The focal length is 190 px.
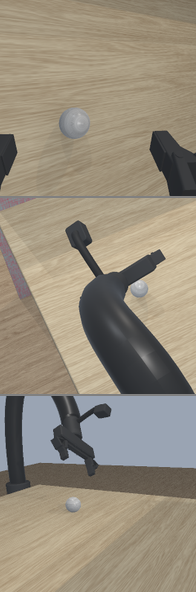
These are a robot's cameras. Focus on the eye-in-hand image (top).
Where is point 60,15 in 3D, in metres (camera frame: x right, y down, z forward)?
(-0.054, -0.118, 0.265)

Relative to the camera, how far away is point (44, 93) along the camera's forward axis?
0.798 feet

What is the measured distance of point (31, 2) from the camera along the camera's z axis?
24.1cm

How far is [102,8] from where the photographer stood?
31.2 cm

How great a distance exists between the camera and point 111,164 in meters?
0.300

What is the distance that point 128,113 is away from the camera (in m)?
0.329

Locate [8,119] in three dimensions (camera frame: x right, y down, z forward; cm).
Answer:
(-10.4, 2.5, 21.6)

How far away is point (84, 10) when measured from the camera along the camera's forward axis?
290mm

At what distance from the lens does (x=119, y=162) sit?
0.309 m

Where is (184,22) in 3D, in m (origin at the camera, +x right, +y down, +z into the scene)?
(0.203, -0.179, 0.457)

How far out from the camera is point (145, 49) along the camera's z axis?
0.367 m

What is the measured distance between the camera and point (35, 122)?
0.234 metres
